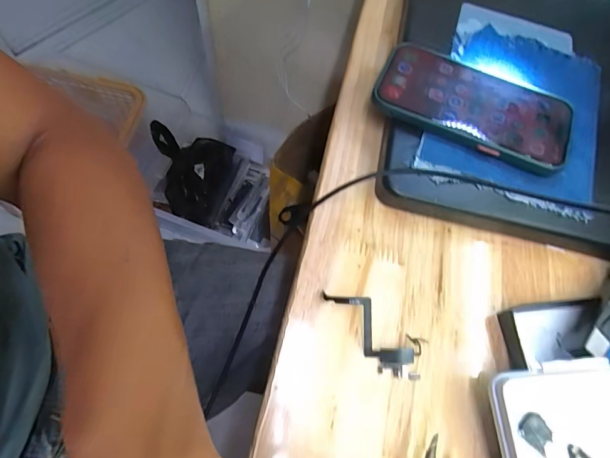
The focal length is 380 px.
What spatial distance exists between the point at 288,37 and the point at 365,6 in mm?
503

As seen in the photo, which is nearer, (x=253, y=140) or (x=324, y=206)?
(x=324, y=206)

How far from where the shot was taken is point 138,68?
4.354 ft

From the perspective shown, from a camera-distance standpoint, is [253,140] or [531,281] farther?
[253,140]

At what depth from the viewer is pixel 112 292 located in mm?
180

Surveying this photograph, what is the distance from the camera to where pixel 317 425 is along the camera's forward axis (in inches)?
8.86

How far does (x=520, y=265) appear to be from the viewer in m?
0.279

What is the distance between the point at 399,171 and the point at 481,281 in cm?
9.8

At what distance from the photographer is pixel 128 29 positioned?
50.75 inches

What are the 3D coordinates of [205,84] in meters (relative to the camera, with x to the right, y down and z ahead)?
(-0.309, -0.451, 1.174)

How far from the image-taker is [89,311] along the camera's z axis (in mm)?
174

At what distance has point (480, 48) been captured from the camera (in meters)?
0.323

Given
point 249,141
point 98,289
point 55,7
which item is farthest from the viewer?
point 55,7

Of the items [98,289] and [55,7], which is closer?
[98,289]

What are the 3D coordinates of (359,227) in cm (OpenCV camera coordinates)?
(4.0, -0.1, 27.7)

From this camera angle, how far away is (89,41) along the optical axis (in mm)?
1265

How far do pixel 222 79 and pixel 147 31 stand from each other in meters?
0.439

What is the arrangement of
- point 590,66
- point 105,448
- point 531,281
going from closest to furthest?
1. point 105,448
2. point 531,281
3. point 590,66

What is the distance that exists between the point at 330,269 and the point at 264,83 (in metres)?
0.896

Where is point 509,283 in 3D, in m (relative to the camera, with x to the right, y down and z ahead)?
(0.145, 0.039, 0.272)

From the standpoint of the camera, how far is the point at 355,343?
0.248 meters

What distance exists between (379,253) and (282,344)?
0.093m
